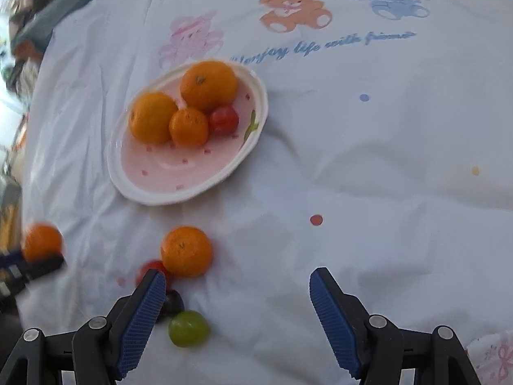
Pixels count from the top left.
1. For someone standing in front of the camera and facing it, is the pink plate located at <133, 190> to their left or right?
right
2. To blur out the part of the pink plate located at <133, 190> for privacy, which half of the image can stay sharp, left or right?
right
3. Which way should the wrist camera pan, left or right, to push the white cloth located at <390, 180> out of the image soonest?
left
